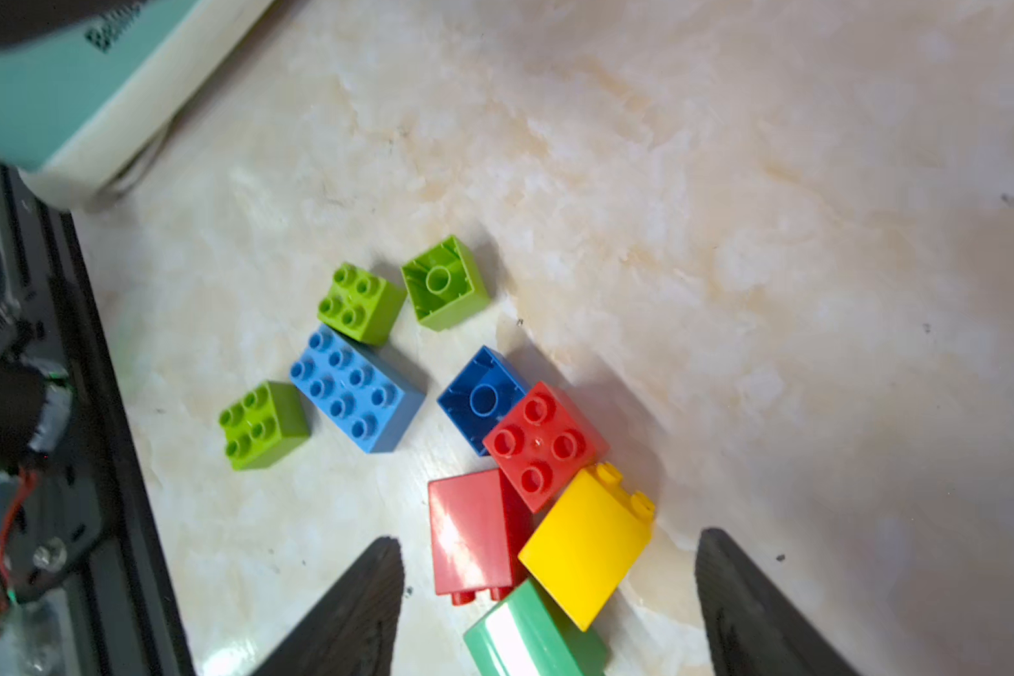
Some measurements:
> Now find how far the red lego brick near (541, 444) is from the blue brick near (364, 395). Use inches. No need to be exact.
4 inches.
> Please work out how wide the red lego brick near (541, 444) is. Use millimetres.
35 millimetres.
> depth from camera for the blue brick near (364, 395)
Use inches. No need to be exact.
8 inches.
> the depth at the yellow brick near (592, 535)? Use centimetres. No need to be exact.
15 centimetres.
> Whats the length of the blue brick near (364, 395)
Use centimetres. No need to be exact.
7 centimetres.
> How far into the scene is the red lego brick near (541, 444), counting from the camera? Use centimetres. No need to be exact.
16 centimetres.
